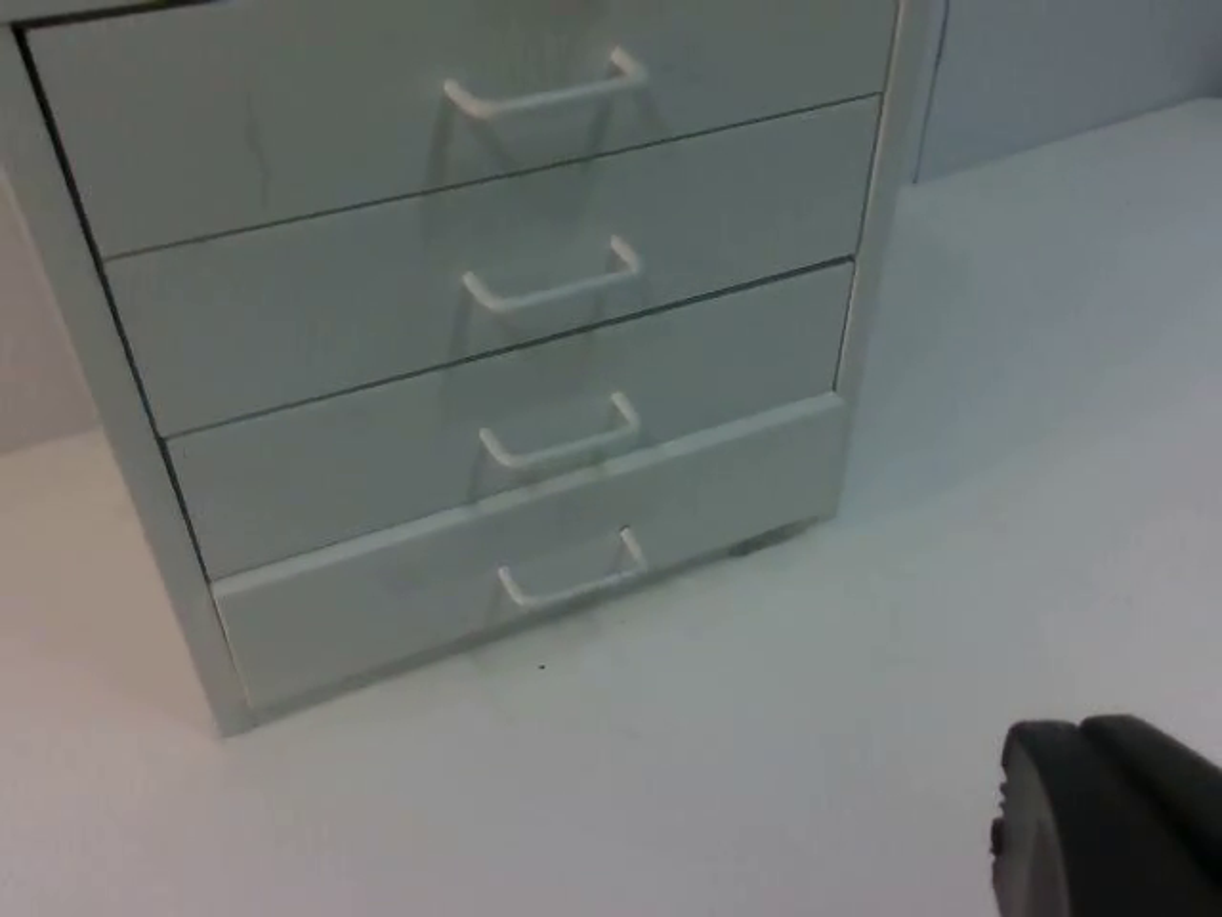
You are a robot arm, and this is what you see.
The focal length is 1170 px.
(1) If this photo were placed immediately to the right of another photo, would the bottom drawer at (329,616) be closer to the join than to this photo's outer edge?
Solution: yes
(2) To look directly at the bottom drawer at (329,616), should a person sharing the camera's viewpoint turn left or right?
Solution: left
